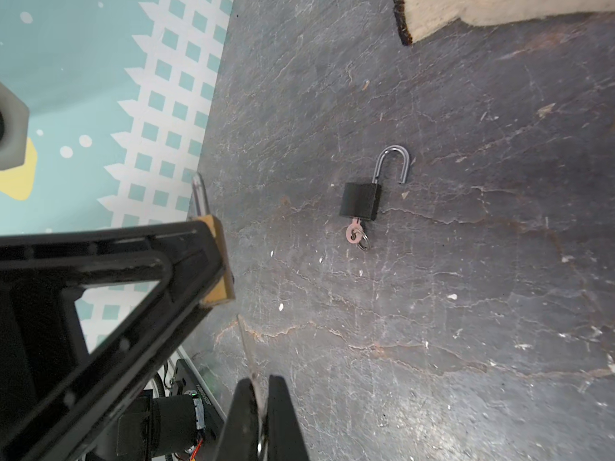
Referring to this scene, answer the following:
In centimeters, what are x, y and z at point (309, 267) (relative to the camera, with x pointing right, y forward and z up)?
(0.0, 30.9, -3.4)

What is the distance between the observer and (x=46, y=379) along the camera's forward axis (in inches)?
3.14

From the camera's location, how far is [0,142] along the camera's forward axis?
0.351ft

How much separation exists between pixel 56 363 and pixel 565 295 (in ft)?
0.736

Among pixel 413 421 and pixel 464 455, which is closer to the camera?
pixel 464 455

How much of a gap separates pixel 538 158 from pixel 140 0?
677 mm

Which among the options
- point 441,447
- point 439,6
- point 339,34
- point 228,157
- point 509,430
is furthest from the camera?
point 228,157

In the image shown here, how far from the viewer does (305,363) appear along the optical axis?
0.292 metres

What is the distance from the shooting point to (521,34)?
0.682 ft

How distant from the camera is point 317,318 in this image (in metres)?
0.289

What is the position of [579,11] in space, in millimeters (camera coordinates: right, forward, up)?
(144, 186, 111)

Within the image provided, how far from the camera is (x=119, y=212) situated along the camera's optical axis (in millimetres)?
568

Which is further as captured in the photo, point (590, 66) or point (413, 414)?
point (413, 414)

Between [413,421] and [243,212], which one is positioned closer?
[413,421]

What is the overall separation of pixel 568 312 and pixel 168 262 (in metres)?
0.193

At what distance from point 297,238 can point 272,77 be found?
0.230m

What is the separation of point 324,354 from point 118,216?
0.509m

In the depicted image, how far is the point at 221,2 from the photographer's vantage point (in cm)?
63.8

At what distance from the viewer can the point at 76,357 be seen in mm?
90

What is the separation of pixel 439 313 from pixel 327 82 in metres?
0.241

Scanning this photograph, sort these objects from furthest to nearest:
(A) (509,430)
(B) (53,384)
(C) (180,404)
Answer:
(C) (180,404) → (A) (509,430) → (B) (53,384)

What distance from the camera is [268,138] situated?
40.3 cm

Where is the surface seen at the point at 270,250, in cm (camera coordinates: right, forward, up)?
(-4.6, 35.9, -2.2)
